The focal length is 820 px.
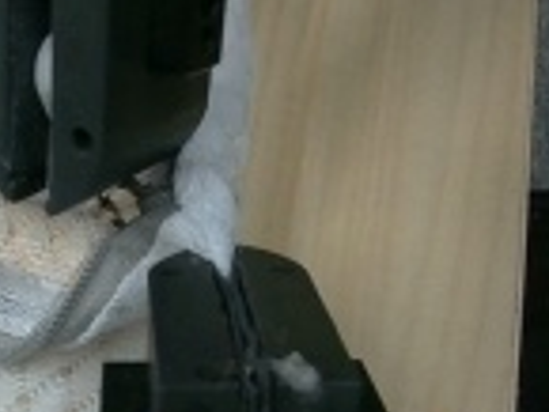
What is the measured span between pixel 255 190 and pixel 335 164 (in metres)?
0.014

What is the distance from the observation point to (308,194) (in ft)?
0.450

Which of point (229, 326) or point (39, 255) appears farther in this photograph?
point (39, 255)

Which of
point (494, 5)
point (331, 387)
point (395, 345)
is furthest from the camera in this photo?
point (494, 5)

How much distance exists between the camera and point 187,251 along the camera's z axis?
9.8cm

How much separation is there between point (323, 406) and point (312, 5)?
0.104 meters

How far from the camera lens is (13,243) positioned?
13.1 centimetres

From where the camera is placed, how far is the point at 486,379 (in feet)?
0.393

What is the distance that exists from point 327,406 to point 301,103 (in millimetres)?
83

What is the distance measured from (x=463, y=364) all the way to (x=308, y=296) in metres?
0.043

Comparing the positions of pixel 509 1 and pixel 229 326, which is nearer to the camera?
pixel 229 326

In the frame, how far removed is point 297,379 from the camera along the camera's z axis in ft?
0.241

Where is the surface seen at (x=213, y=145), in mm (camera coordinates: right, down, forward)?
(-10, -9, 128)

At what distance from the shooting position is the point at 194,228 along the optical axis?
10.2cm

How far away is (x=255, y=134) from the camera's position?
14.4 cm

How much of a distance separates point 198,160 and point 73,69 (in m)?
0.034

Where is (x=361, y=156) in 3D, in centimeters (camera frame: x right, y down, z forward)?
(1.4, -0.8, 14.2)

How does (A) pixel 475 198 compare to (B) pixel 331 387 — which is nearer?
(B) pixel 331 387

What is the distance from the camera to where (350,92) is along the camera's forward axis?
0.150 m

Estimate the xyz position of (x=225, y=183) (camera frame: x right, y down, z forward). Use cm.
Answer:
(-0.8, -0.3, 12.4)

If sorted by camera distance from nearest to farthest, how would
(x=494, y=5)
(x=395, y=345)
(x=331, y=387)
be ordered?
(x=331, y=387) → (x=395, y=345) → (x=494, y=5)

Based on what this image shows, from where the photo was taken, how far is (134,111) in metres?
0.098
